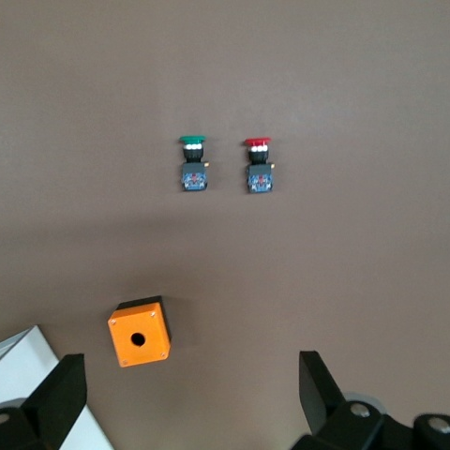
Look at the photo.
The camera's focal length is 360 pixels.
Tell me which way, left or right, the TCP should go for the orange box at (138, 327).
Left
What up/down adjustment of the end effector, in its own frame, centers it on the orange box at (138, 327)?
13.1 centimeters down
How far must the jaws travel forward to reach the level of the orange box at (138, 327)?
35.7 centimeters
